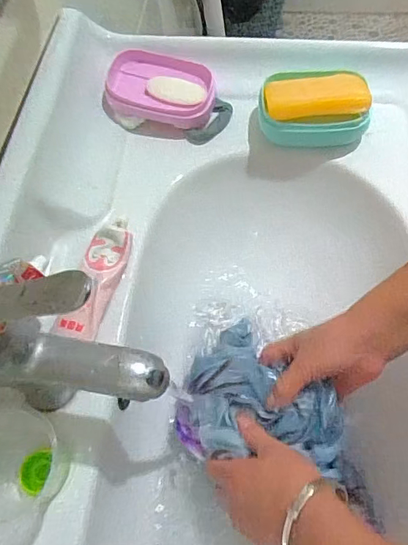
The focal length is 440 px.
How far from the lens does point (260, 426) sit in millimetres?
416

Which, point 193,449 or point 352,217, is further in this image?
point 352,217

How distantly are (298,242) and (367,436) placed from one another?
8.64 inches

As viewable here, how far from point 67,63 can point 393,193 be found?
39.4 cm

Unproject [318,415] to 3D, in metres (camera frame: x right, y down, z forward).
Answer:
(0.106, 0.130, 0.408)

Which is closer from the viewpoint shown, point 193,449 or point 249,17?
point 193,449

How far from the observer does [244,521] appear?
0.370 meters

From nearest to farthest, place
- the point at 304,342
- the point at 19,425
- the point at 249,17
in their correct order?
1. the point at 19,425
2. the point at 304,342
3. the point at 249,17

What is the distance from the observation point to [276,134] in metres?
0.466

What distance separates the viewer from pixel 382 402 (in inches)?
17.87

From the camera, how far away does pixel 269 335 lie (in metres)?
0.525

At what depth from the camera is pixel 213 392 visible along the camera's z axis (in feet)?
1.420

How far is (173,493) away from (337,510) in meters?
0.194

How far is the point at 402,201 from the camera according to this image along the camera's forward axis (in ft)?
1.591

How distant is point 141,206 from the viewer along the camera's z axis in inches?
19.56

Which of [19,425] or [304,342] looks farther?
[304,342]

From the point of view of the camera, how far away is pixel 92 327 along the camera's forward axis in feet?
1.357

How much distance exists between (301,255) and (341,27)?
139.6 centimetres

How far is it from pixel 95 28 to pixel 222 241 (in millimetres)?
285

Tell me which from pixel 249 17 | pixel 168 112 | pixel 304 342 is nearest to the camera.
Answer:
pixel 304 342

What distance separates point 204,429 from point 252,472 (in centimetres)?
7.1

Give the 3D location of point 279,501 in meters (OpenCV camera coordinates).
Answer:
(0.060, 0.178, 0.355)

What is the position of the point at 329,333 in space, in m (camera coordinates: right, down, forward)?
(0.114, 0.055, 0.398)
